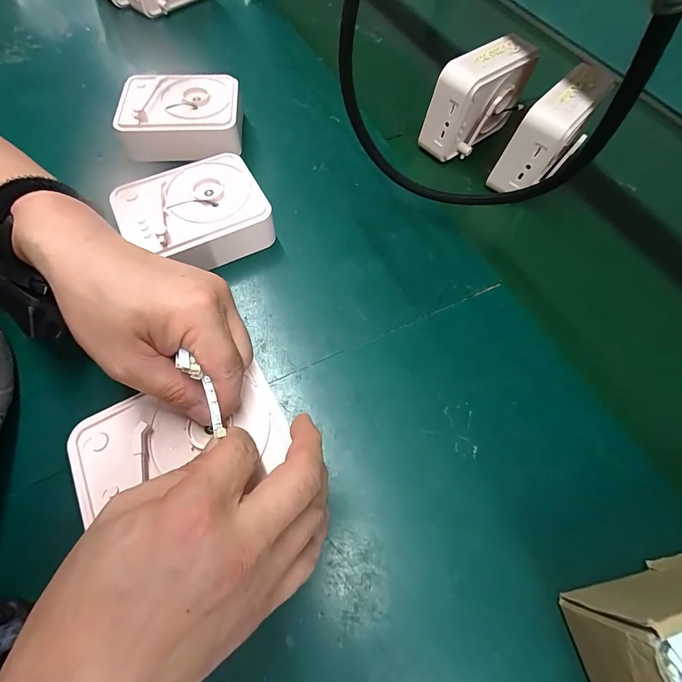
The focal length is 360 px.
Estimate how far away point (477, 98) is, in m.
0.384
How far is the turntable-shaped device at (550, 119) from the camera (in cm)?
37.1
